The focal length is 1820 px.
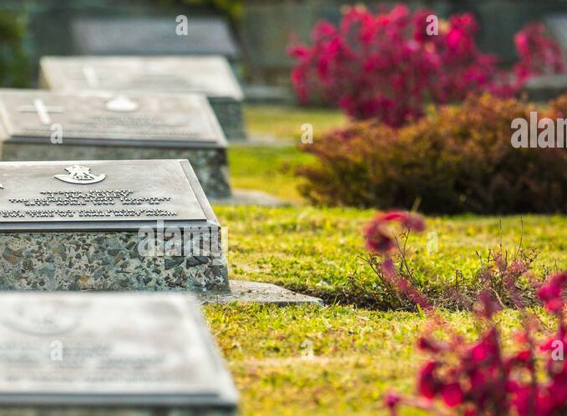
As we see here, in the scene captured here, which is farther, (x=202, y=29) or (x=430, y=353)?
(x=202, y=29)

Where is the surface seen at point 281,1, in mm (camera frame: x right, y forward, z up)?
(-19, 18125, 2049)

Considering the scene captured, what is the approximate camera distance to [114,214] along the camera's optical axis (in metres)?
7.22

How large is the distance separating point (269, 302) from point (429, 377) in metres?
2.68

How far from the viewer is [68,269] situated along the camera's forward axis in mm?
7206

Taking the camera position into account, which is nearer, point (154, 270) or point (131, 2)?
point (154, 270)

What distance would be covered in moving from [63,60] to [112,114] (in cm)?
298

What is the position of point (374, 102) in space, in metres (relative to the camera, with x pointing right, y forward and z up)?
(0.64, 12.98, 0.75)

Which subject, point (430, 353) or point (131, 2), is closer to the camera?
point (430, 353)

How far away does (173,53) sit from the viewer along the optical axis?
648 inches

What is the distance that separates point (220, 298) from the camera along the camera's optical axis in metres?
7.30

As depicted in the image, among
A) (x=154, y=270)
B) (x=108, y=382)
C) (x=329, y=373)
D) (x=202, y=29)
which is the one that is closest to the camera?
(x=108, y=382)

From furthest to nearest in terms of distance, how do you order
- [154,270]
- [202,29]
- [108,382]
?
[202,29] > [154,270] > [108,382]

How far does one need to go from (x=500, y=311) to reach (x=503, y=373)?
2318 millimetres

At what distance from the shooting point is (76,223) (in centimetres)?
715

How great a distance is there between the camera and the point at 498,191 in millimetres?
10518

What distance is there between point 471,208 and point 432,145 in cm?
43

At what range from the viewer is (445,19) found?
59.0 ft

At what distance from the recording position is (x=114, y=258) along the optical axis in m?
7.25

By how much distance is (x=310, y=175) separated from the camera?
10.7 metres

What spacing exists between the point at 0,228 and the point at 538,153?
439 centimetres

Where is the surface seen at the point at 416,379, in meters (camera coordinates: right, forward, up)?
(0.42, 5.79, -0.55)

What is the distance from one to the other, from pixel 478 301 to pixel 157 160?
153 cm
